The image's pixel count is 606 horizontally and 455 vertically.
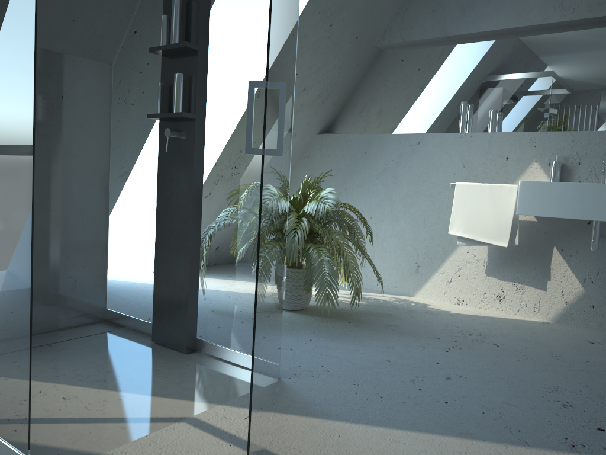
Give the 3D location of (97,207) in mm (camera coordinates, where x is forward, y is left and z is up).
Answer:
(2774, 1084, 108)

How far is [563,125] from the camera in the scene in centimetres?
343

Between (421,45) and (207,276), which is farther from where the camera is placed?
(421,45)

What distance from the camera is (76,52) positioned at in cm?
259

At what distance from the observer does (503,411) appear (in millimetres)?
1946

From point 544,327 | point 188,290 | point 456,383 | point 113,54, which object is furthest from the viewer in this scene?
point 544,327

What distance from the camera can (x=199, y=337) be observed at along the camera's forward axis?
242 centimetres

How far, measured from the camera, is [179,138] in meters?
2.37

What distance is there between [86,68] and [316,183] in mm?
1421

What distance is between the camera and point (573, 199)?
2939 mm

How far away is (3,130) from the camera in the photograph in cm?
136

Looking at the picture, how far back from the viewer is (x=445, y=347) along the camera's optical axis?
2.71 m

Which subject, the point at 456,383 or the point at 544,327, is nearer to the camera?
the point at 456,383

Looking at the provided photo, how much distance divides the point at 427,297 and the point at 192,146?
2298 mm

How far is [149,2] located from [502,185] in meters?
2.33

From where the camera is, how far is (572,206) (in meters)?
2.94

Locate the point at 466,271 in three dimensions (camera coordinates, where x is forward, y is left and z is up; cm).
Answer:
(372, -116, -31)

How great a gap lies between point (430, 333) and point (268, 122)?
216cm

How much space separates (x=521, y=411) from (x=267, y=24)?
5.88ft

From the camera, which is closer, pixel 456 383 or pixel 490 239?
pixel 456 383

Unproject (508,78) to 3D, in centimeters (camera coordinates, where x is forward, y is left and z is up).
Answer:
(363, -142, 103)

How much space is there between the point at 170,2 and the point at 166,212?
3.14ft

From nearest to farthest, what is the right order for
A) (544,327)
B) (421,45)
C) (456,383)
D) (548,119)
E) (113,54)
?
(456,383) < (113,54) < (544,327) < (548,119) < (421,45)
